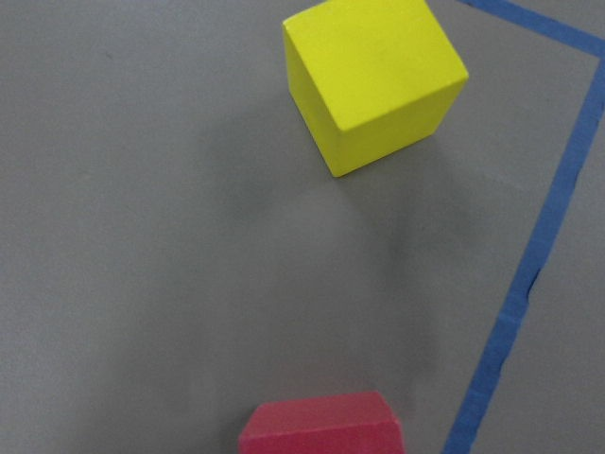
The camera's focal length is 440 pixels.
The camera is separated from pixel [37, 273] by 199 mm.
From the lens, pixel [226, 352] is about 189 mm away.
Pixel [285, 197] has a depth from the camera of 201 mm.
